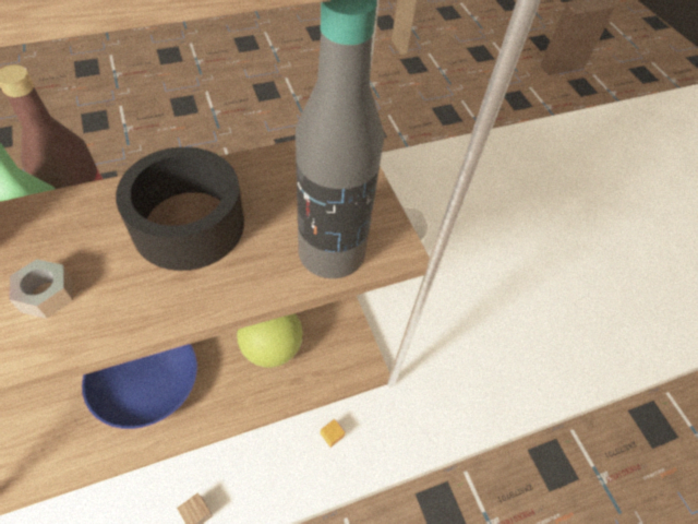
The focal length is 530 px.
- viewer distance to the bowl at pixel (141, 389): 662 millimeters
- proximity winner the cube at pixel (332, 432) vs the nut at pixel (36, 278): The nut
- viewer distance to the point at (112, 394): 654 millimeters
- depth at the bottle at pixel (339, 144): 332 millimeters
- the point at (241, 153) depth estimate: 530 millimeters
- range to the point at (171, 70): 2482 millimeters
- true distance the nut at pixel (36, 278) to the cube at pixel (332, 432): 372 millimeters
